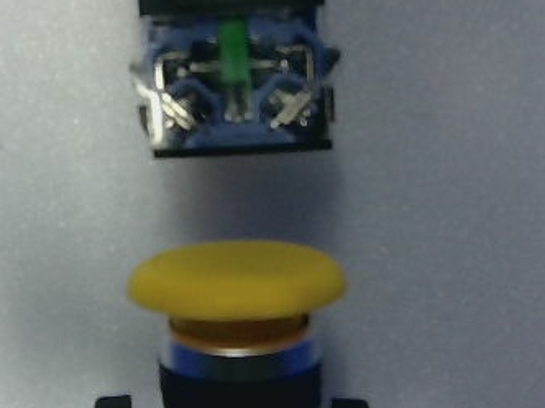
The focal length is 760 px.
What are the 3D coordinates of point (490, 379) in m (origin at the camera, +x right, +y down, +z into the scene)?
(0.047, 0.038, 0.176)

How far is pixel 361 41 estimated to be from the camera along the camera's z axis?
0.165 m

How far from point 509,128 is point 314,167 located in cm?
4.2

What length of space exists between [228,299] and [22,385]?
0.067 meters

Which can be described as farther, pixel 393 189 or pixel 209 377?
pixel 393 189

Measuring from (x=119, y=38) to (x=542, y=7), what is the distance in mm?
90

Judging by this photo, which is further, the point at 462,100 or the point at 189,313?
the point at 462,100

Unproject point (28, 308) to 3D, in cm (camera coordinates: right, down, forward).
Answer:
(-5.5, 2.4, 16.7)

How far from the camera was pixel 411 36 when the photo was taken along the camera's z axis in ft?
0.542

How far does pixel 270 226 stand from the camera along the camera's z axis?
16.9 centimetres

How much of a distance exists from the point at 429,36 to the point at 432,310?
0.059 metres

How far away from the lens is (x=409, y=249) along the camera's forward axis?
171 mm

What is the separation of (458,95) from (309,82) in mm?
45

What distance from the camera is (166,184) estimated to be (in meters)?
0.166

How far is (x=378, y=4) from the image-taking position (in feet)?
0.537

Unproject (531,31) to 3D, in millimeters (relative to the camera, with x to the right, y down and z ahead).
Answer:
(54, -36, 166)

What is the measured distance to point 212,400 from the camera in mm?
130

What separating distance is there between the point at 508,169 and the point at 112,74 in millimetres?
88

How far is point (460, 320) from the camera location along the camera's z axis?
0.174 m

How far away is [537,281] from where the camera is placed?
0.570ft

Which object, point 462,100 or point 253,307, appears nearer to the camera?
point 253,307
